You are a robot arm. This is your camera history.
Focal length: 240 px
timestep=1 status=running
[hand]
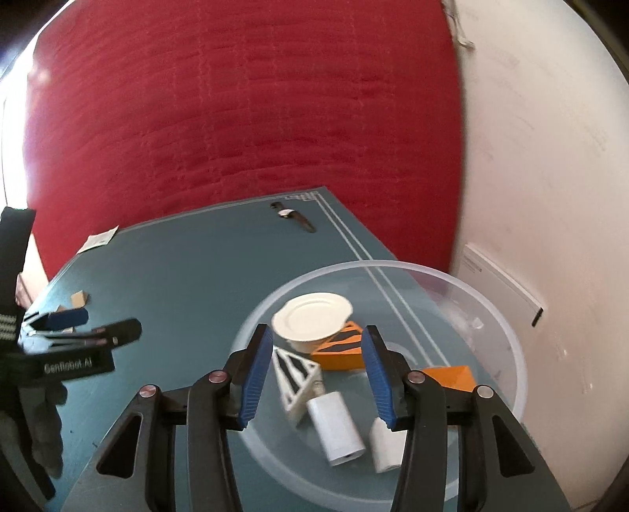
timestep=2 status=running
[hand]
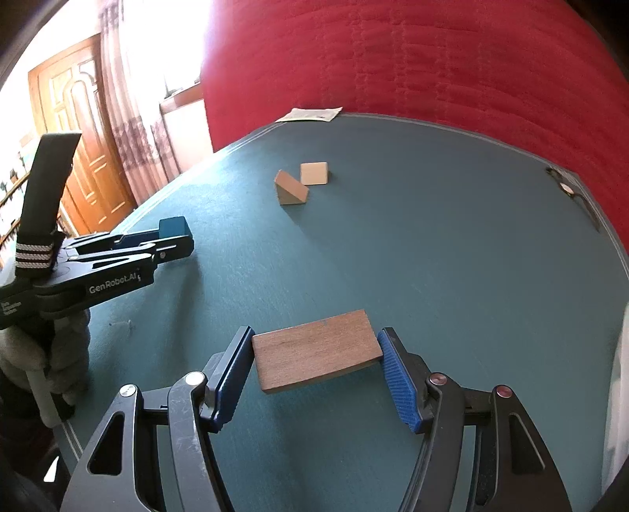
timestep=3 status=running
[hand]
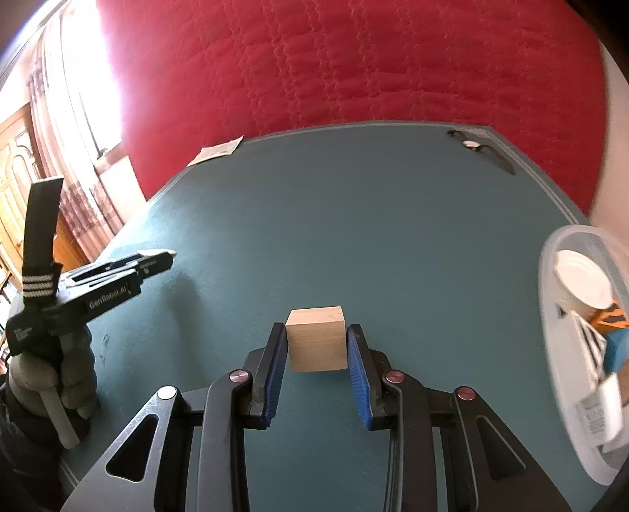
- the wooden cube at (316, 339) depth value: 4.5in
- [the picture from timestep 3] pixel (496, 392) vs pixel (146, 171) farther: pixel (146, 171)
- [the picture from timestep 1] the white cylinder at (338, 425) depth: 4.6in
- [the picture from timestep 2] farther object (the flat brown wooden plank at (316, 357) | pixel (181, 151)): pixel (181, 151)
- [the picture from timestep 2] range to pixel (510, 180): 9.9in
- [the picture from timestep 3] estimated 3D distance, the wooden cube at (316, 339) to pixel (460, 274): 4.9in
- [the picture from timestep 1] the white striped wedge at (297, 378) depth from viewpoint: 5.8in
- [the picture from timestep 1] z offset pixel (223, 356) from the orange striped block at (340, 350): 1.4in
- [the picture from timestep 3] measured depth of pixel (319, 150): 15.4in
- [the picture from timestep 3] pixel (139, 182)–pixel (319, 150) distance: 34.3in
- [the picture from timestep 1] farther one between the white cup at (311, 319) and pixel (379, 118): pixel (379, 118)
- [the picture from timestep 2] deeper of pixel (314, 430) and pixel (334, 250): pixel (334, 250)
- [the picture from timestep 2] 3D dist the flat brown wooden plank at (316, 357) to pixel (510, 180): 14.4in
